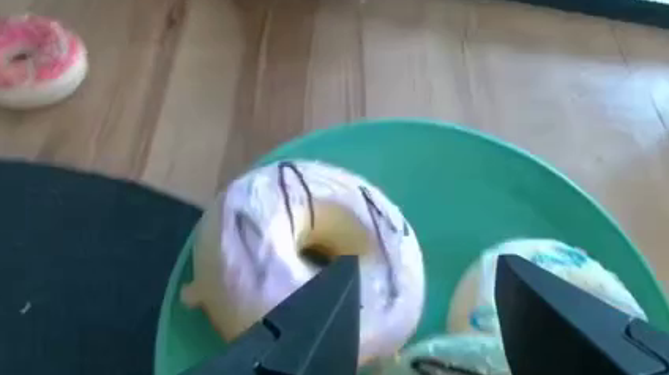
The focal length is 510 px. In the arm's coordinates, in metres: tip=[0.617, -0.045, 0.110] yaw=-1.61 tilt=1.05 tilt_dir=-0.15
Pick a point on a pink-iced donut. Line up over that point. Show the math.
Pink-iced donut: pixel (308, 257)
Going straight down, the gripper lands at: (384, 370)
Error right in the picture ≈ -0.026 m
Error up in the picture ≈ 0.037 m
Picture right, in the arm's axes = (cos(yaw), sin(yaw)) = (cos(-1.61), sin(-1.61)) = (-0.039, -0.999)
Picture up, in the arm's axes = (-sin(yaw), cos(yaw)) = (0.999, -0.039)
Move = error right * picture right + error up * picture up = -0.026 * (-0.039, -0.999) + 0.037 * (0.999, -0.039) = (0.038, 0.025) m
Target = tip + move = (0.617, -0.045) + (0.038, 0.025) = (0.655, -0.020) m
Distance to move = sqrt(0.038^2 + 0.025^2) = 0.045 m
Lined up before moving (within 0.02 m)? 0.045 >= 0.02, so no
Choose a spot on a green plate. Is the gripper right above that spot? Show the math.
Green plate: pixel (568, 224)
Going straight down, the gripper lands at: (384, 370)
Error right in the picture ≈ 0.086 m
Error up in the picture ≈ 0.077 m
Picture right, in the arm's axes = (cos(yaw), sin(yaw)) = (cos(-1.61), sin(-1.61)) = (-0.039, -0.999)
Picture up, in the arm's axes = (-sin(yaw), cos(yaw)) = (0.999, -0.039)
Move = error right * picture right + error up * picture up = 0.086 * (-0.039, -0.999) + 0.077 * (0.999, -0.039) = (0.074, -0.089) m
Target = tip + move = (0.617, -0.045) + (0.074, -0.089) = (0.691, -0.134) m
Distance to move = sqrt(0.074^2 + (-0.089)^2) = 0.116 m
Lined up (within 0.02 m)? 0.116 >= 0.02, so no
